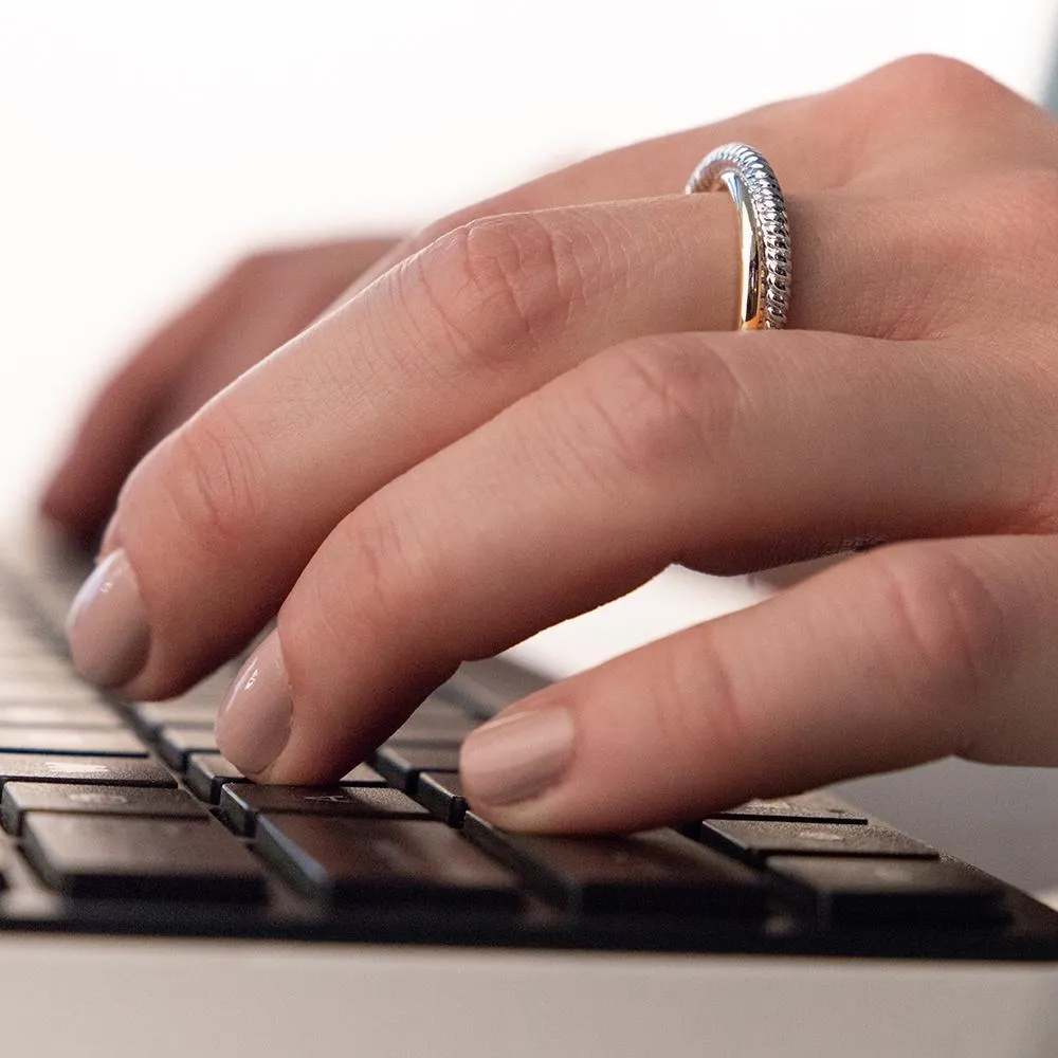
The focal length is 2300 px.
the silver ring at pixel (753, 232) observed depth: 213mm
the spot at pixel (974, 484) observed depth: 199mm
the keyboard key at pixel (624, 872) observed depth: 158mm
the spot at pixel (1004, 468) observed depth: 201mm
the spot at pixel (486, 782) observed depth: 172mm
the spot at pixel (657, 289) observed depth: 207mm
